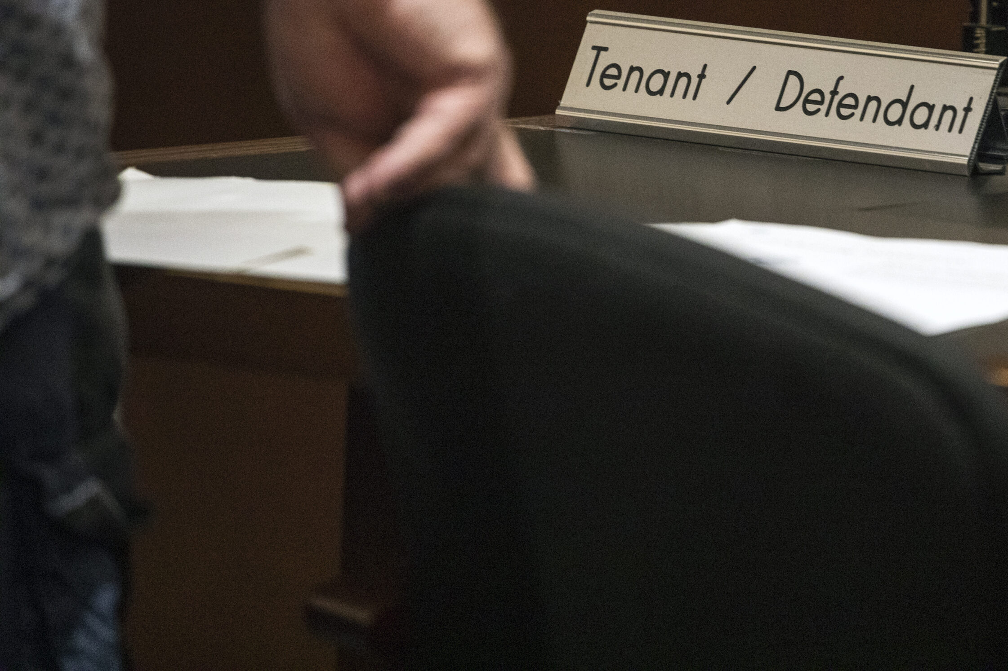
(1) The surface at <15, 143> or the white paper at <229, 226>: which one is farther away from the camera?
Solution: white paper at <229, 226>
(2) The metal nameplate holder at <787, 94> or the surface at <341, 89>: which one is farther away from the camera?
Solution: metal nameplate holder at <787, 94>
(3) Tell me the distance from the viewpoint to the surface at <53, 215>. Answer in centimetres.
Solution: 74
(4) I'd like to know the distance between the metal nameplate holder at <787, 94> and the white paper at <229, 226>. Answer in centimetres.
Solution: 46
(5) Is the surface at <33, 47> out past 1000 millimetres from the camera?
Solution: No
